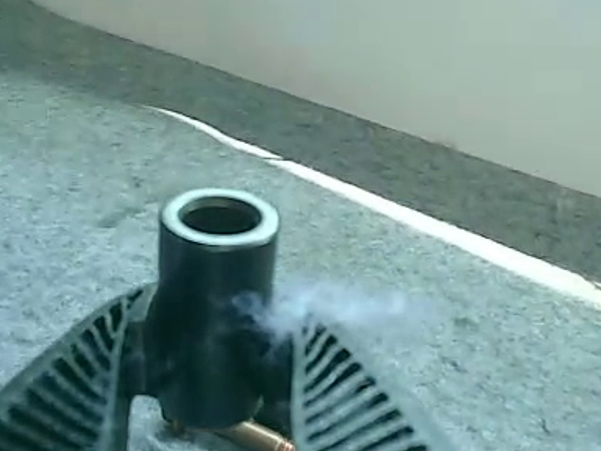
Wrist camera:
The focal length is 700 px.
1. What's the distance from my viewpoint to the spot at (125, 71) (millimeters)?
Approximately 566mm
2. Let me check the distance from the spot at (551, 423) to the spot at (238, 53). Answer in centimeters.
Approximately 38.9cm
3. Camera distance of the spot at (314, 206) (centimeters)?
Approximately 41.9cm
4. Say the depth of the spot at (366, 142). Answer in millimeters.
Approximately 499mm
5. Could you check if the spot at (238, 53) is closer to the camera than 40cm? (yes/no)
No
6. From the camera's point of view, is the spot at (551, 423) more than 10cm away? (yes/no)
Yes
